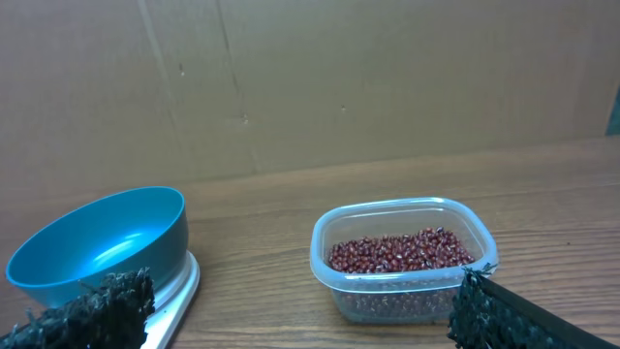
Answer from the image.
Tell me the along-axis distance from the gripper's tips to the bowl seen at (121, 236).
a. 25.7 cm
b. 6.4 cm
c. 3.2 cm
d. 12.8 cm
a

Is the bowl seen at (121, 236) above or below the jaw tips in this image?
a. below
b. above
b

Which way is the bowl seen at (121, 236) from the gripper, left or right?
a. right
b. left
b

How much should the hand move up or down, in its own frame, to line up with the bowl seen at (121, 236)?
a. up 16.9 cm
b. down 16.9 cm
b

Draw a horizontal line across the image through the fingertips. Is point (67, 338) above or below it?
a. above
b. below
b

